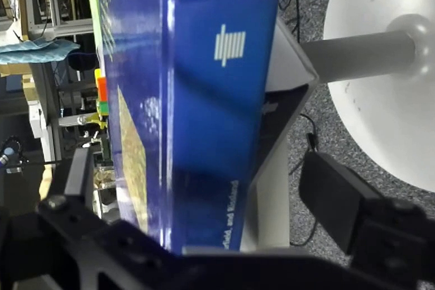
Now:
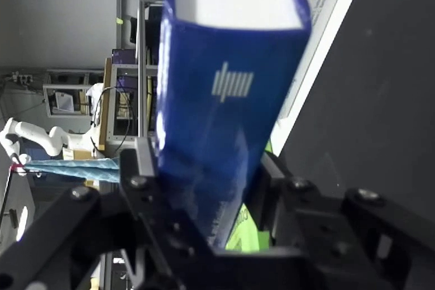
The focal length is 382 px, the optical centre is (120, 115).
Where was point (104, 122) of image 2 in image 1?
[23, 12]
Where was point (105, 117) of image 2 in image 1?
[23, 7]
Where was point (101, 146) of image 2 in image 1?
[25, 36]
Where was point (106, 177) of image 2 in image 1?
[29, 58]
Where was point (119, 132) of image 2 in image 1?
[40, 21]
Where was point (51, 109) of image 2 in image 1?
out of view
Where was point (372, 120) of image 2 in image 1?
out of view
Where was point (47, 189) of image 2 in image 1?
out of view
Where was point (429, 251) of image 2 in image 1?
on the gripper
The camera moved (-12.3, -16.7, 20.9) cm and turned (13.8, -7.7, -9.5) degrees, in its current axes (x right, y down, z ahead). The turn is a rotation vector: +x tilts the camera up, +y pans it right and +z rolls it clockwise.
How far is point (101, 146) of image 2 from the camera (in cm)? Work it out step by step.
Match in image 1: (25, 36)
Lens distortion: small
Without the rotation = (25, 36) rotated by (-13.8, 7.7, 9.5) degrees = (86, 120)
Parallax in y = 120 - 146 = -26 px
Pixels from centre = 120 - 115 = 5 px
Depth = (focal length * move down - pixels from centre * move ahead) / parallax = (382 * (-16.7) - 5 * 20.9) / (-26) = (-6379.4 - 104.5) / (-26) = -6483.9 / (-26) = 249.4 cm
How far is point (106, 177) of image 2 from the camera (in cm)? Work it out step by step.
Match in image 1: (29, 58)
Lens distortion: small
Without the rotation = (29, 58) rotated by (-13.8, 7.7, 9.5) degrees = (85, 141)
Parallax in y = 141 - 177 = -36 px
Pixels from centre = 141 - 115 = 26 px
Depth = (focal length * move down - pixels from centre * move ahead) / parallax = (382 * (-16.7) - 26 * 20.9) / (-36) = (-6379.4 - 543.4) / (-36) = -6922.8 / (-36) = 192.3 cm
